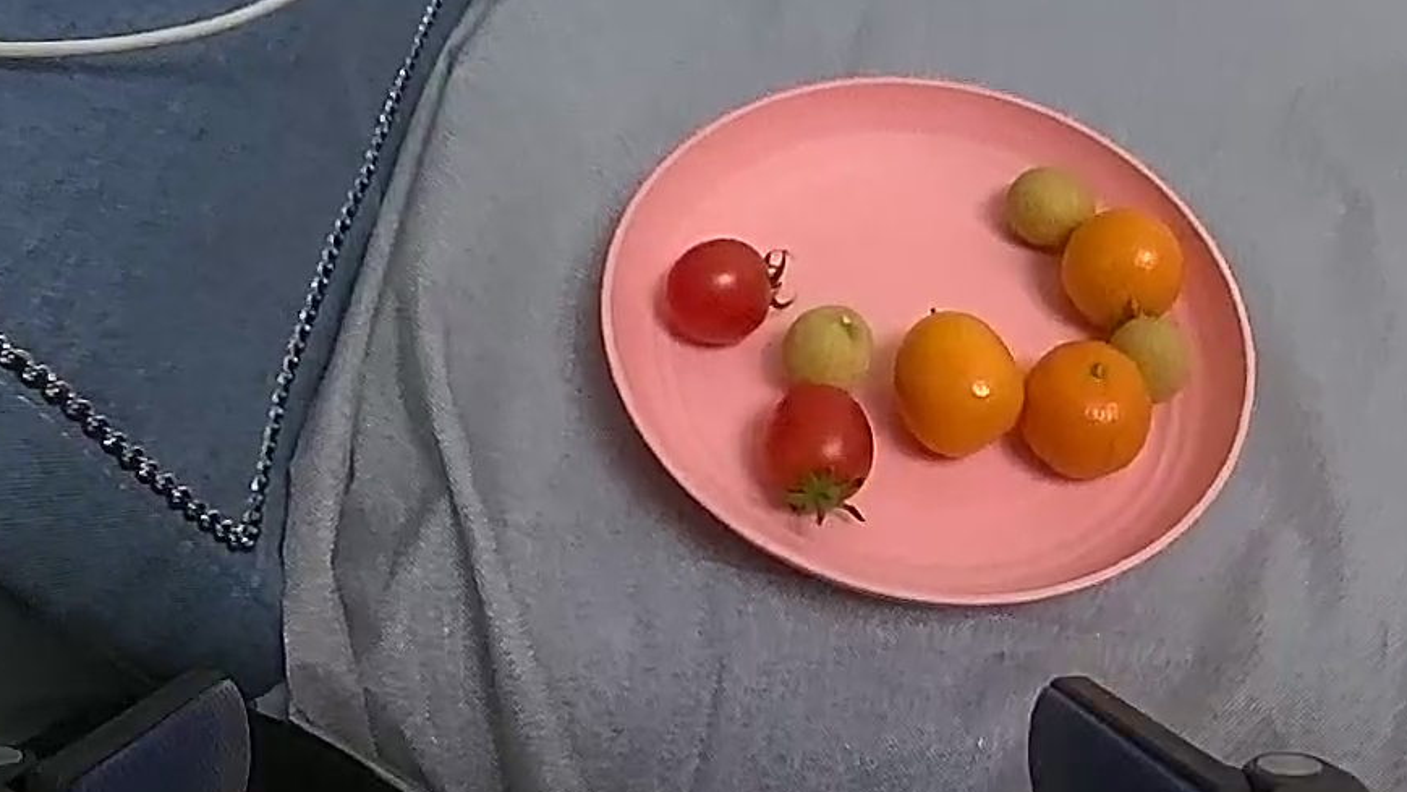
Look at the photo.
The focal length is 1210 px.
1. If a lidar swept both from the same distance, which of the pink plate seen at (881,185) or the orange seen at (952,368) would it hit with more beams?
the pink plate
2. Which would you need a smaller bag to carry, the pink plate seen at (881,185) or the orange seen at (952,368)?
the orange
